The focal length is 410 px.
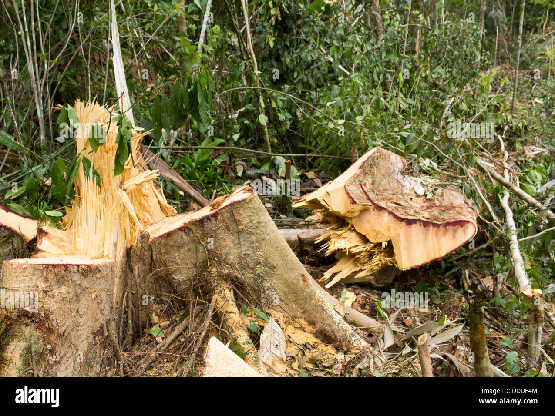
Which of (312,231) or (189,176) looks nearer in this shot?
(312,231)

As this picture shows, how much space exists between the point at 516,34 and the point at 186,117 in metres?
9.44

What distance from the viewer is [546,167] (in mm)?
4387

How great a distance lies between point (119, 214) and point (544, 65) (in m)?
8.78

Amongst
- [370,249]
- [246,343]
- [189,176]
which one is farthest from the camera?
[189,176]

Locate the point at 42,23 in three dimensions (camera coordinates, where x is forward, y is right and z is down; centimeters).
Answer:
(378, -217, -170)

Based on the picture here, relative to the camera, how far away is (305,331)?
8.00 feet

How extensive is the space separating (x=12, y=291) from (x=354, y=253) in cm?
214

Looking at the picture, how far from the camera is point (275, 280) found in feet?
8.11

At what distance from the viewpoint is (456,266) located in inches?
136

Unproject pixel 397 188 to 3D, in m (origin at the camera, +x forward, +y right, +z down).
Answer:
(3.15, 0.92, -0.15)

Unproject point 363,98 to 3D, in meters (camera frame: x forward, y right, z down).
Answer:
(4.31, 0.90, -1.15)

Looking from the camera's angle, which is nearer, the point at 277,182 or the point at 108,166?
the point at 108,166

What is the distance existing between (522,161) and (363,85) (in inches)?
81.2

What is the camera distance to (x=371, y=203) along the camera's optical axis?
286cm

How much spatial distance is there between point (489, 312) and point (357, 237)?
1132 millimetres

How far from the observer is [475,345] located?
1.84 meters

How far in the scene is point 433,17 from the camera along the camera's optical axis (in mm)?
7508

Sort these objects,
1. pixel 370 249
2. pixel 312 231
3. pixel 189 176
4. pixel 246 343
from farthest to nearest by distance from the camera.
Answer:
pixel 189 176 > pixel 312 231 > pixel 370 249 > pixel 246 343

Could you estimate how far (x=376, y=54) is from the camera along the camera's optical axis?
5.07 metres

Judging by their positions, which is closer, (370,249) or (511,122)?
(370,249)

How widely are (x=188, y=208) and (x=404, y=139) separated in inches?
84.7

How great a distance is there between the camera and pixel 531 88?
7536 millimetres
